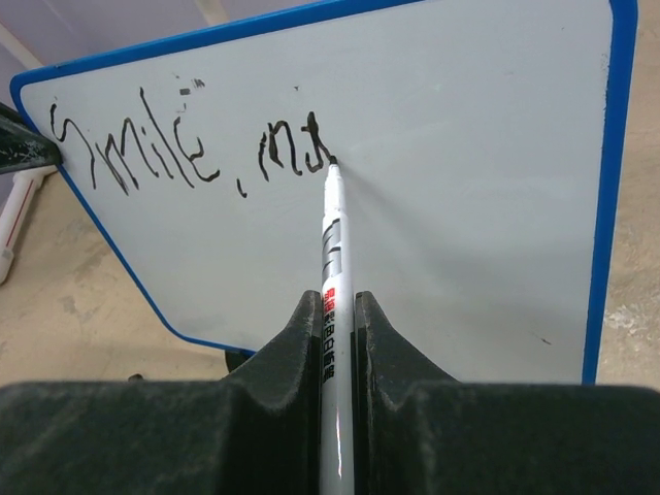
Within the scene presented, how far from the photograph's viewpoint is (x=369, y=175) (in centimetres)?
19.1

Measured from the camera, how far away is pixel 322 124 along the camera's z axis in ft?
0.606

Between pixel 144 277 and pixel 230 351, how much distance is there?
0.270 feet

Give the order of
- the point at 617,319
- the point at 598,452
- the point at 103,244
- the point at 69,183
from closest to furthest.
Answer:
the point at 598,452 < the point at 617,319 < the point at 69,183 < the point at 103,244

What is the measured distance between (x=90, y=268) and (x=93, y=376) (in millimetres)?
142

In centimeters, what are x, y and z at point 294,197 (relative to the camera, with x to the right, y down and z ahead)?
(-1.7, -2.4, 21.2)

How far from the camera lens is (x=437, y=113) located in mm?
163

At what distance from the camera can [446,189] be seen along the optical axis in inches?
7.12

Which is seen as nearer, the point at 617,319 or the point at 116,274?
the point at 617,319

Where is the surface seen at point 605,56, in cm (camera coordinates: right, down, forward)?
(8.2, -5.7, 12.9)

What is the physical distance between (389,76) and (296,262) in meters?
0.112

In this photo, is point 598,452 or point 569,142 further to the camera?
point 569,142

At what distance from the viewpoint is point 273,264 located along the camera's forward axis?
248 mm

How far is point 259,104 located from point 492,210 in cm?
10.6

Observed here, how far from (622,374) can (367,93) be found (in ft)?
0.699

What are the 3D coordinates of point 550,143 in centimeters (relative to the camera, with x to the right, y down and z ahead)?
(7.6, -3.6, 15.2)

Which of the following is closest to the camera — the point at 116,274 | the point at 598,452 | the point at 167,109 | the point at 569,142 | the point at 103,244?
the point at 598,452

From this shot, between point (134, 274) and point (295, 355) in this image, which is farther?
point (134, 274)

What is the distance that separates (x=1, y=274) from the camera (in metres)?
0.559

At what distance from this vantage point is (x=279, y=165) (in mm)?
204

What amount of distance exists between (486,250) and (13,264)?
24.14 inches

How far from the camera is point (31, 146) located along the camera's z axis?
0.854 feet

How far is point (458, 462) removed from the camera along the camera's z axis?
0.033 m
